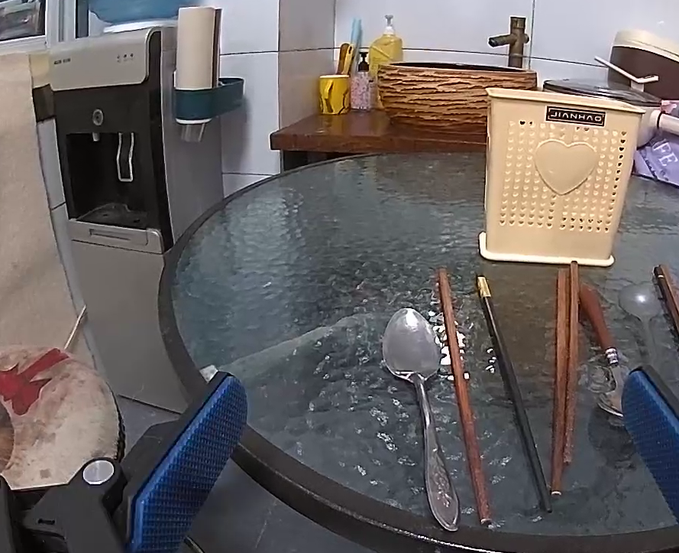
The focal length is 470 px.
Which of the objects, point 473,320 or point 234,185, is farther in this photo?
point 234,185

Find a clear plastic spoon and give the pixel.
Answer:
(641,308)

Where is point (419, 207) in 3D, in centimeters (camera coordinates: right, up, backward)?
(9.8, 8.4, -56.5)

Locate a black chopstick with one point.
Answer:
(515,395)

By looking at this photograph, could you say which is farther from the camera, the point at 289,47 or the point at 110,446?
the point at 289,47

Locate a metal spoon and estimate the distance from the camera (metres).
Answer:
(417, 374), 0.285 metres

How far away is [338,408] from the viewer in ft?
0.885

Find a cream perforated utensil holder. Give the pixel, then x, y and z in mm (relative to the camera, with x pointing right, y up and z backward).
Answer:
[554,190], at (188, 76, -378)

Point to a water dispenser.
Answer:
[130,181]

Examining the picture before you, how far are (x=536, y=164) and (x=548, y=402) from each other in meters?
0.215

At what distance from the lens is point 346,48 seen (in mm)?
1250

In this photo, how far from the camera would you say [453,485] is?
0.690 feet

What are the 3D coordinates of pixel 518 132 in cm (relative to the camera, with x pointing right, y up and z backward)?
(14.9, 12.2, -36.2)

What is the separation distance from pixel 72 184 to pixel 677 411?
116.8 cm

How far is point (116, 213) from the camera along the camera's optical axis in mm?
1001

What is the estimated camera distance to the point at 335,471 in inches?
8.92

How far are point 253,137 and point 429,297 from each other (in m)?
0.856

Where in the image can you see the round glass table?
(299, 250)

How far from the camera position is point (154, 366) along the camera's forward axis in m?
1.154

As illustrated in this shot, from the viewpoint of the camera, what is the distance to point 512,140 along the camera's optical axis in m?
0.367

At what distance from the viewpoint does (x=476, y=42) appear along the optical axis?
1194mm

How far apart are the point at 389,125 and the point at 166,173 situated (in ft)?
1.698

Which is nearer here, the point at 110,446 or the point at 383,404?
the point at 383,404
